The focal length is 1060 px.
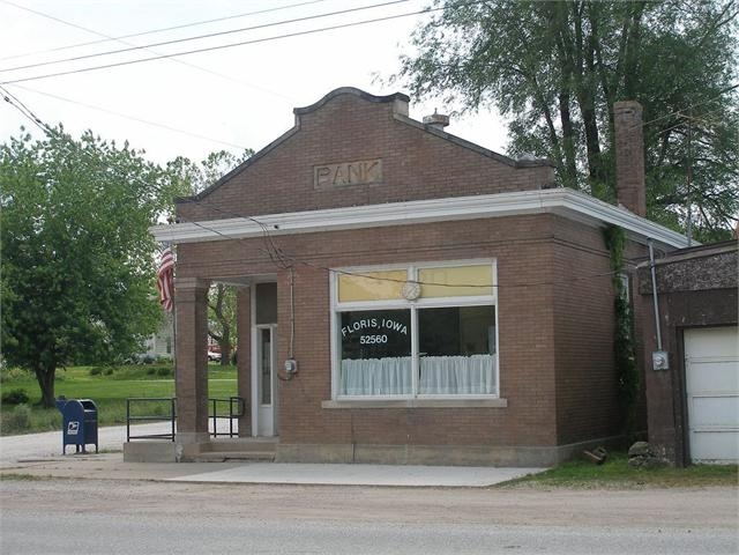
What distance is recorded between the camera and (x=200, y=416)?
20.7m

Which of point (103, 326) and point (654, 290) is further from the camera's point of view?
point (103, 326)

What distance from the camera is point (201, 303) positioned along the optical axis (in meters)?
21.0

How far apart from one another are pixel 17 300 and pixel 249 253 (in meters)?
25.9

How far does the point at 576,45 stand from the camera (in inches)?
1262

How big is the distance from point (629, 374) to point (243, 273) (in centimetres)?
769

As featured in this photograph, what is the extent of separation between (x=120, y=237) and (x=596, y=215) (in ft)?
105

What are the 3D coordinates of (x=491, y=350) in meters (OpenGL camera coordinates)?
(2.10, -1.27, -18.31)

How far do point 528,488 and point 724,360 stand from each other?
12.5 feet

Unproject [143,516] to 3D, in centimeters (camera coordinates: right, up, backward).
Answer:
(-278, -294, -1306)

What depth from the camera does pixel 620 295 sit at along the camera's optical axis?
2084 cm

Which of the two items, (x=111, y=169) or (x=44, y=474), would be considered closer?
(x=44, y=474)

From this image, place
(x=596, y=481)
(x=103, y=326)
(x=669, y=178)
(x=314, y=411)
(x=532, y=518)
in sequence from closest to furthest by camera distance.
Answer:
(x=532, y=518), (x=596, y=481), (x=314, y=411), (x=669, y=178), (x=103, y=326)

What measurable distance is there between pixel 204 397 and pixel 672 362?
30.0ft

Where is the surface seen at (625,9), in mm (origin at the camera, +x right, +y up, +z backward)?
(7346, 7678, -30469)

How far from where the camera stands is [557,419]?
17656mm

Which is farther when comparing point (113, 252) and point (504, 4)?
point (113, 252)

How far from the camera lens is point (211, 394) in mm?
50969

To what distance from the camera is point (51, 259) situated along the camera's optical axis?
4509 cm

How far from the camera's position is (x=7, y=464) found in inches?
890

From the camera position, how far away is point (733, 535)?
10.2 m

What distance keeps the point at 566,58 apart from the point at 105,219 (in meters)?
22.5

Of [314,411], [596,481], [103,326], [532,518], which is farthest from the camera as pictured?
[103,326]
